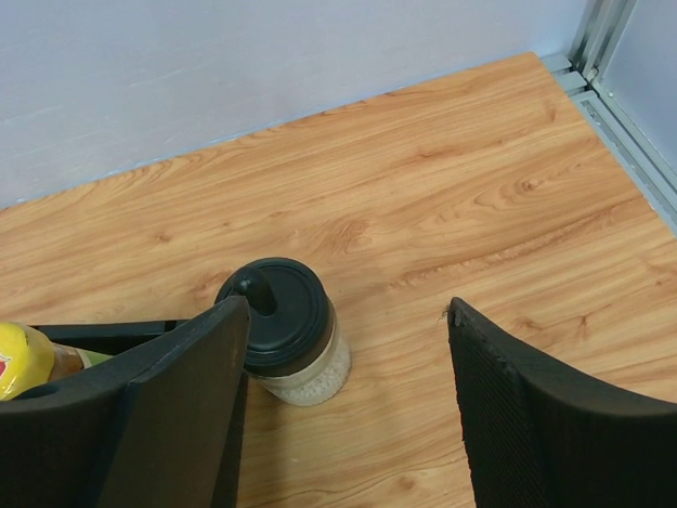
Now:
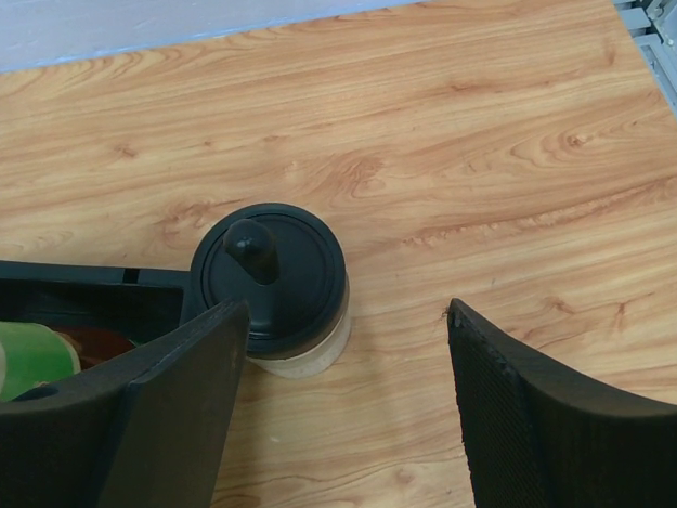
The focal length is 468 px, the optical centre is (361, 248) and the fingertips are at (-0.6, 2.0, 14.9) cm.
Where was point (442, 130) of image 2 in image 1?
[415, 191]
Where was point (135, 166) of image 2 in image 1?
[170, 248]
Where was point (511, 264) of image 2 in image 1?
[483, 294]
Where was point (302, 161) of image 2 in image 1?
[302, 229]
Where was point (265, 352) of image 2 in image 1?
[269, 368]
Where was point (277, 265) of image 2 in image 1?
[274, 299]
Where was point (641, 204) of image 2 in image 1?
[591, 231]
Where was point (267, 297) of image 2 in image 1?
[268, 326]
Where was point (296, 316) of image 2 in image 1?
[292, 339]
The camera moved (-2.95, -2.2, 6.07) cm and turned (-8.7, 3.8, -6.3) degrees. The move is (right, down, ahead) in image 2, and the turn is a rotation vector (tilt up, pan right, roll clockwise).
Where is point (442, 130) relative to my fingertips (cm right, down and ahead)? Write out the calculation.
Match in image 1: (415, 191)
Lens distortion: small
Corrected for the turn = (415, 191) rotated by (8.7, -3.8, 6.3) degrees = (395, 122)
Parallax in x = 395 - 442 = -47 px
Pixels from centre = 395 - 361 = 34 px
Depth = (focal length * move right - pixels from centre * move ahead) / parallax = (468 * (-2.95) - 34 * 6.07) / (-47) = (-1380.6 - 206.38) / (-47) = -1586.98 / (-47) = 33.8 cm
Right of the camera = (x - centre x) * depth / focal length = (442 - 361) * 33.8 / 468 = 5.8 cm
Down from the camera = (y - centre y) * depth / focal length = (130 - 248) * 33.8 / 468 = -8.5 cm
Offset = (right, down, depth) - fingertips = (5.8, -8.5, 33.8) - (-0.6, 2.0, 14.9) = (6.4, -10.5, 18.9) cm
Would closing now pinch that exact spot? no
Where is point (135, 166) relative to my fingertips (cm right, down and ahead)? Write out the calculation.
Match in image 1: (170, 248)
Lens distortion: small
Corrected for the turn = (170, 248) rotated by (8.7, -3.8, 6.3) degrees = (135, 152)
Parallax in y = 152 - 166 = -14 px
Pixels from centre = 152 - 248 = -96 px
Depth = (focal length * move down - pixels from centre * move ahead) / parallax = (468 * (-2.2) - (-96) * 6.07) / (-14) = (-1029.6 - (-582.72)) / (-14) = -446.88 / (-14) = 31.9 cm
Right of the camera = (x - centre x) * depth / focal length = (135 - 361) * 31.9 / 468 = -15.4 cm
Down from the camera = (y - centre y) * depth / focal length = (166 - 248) * 31.9 / 468 = -5.6 cm
Offset = (right, down, depth) - fingertips = (-15.4, -5.6, 31.9) - (-0.6, 2.0, 14.9) = (-14.8, -7.6, 17.0) cm
Would closing now pinch that exact spot? no
